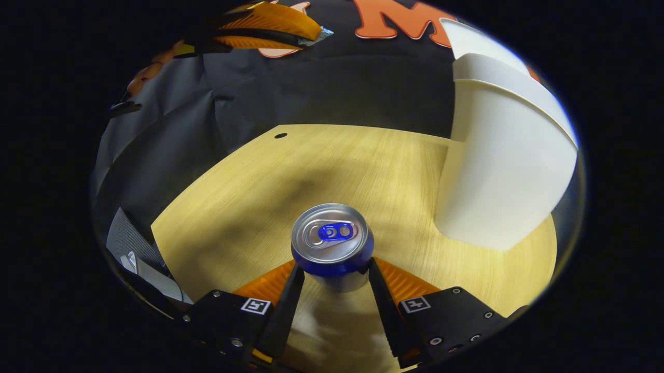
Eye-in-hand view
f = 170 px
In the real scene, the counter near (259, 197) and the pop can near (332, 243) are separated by 261 mm, point to point.
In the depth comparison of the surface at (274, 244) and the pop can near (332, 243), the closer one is the pop can near (332, 243).
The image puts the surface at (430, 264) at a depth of 177 mm.
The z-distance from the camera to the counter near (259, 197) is 323 mm.
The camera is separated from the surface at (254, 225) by 268 mm.
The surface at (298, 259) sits 111 mm from the camera.
